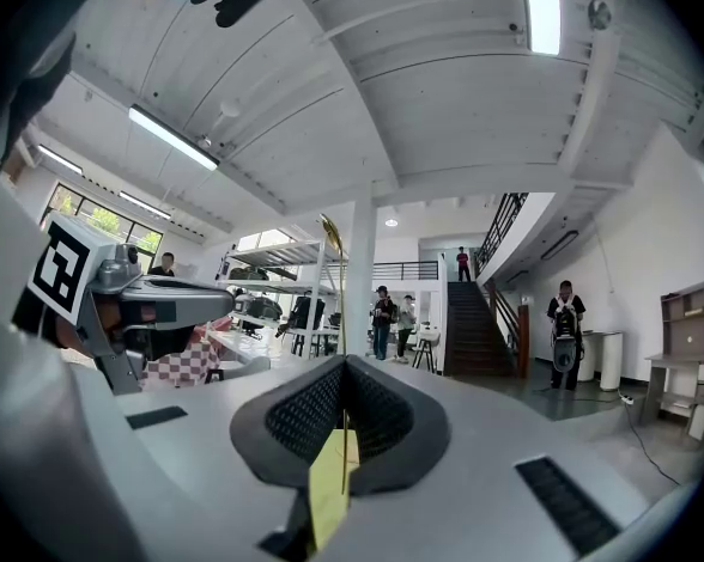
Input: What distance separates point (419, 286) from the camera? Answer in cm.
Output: Its depth is about 654.2 centimeters.
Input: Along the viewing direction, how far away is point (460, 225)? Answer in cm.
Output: Around 633.3 centimeters.
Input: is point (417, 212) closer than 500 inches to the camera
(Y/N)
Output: Y.
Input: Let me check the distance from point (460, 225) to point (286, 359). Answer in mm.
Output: roughly 7350 millimeters
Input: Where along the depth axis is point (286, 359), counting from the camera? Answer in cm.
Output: 191.6 centimeters from the camera.
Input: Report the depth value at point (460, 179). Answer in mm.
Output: Roughly 1643 millimeters from the viewpoint.
